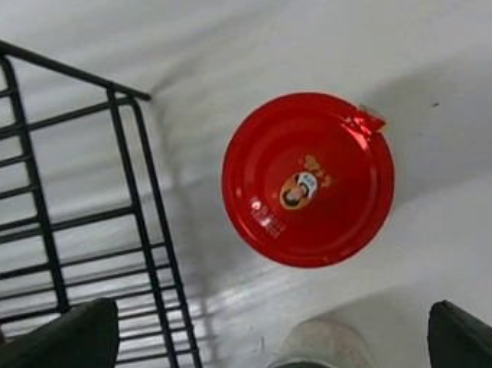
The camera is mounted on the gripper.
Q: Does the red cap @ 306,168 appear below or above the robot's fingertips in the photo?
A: above
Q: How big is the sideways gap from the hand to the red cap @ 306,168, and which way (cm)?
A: right: 1.0 centimeters
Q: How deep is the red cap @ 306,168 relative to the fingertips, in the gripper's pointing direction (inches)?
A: 2.9 inches
